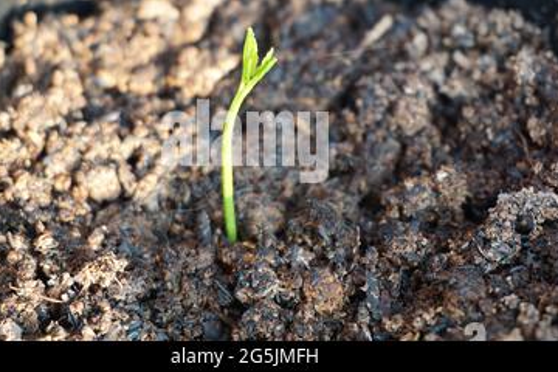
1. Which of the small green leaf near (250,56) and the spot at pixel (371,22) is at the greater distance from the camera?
The spot at pixel (371,22).
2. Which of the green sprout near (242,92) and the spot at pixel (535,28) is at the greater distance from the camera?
The spot at pixel (535,28).
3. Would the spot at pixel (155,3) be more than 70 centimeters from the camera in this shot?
No.
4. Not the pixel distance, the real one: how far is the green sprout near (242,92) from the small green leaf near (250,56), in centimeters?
0.9 centimeters.
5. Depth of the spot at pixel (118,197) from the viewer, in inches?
13.7 inches.
